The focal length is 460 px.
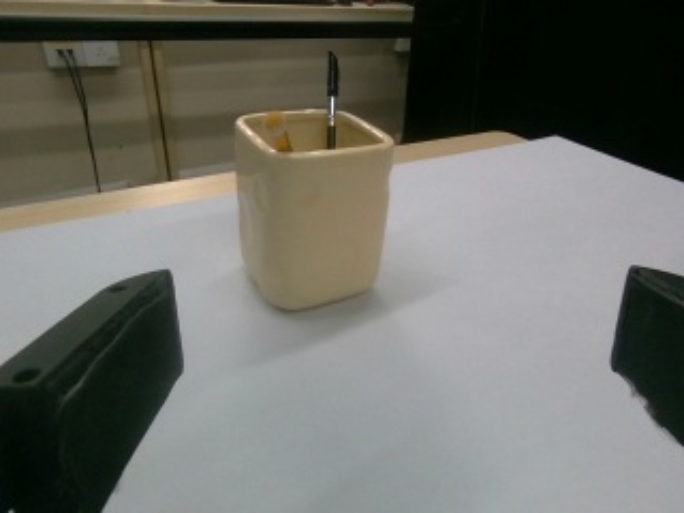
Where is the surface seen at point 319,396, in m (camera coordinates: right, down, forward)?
(-0.012, 0.075, 0.249)

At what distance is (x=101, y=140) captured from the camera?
1.33 metres

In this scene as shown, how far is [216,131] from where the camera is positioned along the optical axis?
5.007 feet

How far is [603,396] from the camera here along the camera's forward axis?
26.1 cm

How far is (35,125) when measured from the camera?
1.21 metres

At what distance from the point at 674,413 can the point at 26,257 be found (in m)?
0.39

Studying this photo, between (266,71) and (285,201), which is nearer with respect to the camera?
(285,201)

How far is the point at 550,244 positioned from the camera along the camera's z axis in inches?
16.03

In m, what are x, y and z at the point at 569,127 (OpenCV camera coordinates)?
(0.609, -0.346, 1.220)

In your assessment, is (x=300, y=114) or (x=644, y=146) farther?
(x=644, y=146)

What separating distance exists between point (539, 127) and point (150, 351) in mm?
1425

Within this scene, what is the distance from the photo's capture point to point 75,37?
0.88 meters

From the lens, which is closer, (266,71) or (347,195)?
(347,195)

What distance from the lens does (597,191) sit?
517mm

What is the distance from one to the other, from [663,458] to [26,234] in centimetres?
45.2

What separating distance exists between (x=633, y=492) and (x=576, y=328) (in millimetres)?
120

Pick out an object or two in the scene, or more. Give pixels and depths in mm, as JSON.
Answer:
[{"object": "cup", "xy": [315, 210], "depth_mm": 264}]

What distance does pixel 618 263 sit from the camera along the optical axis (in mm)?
386
